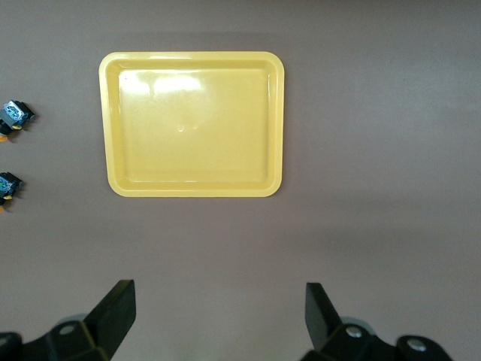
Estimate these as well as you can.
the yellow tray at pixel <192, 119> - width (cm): 33.7
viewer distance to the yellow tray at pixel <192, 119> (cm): 56.6
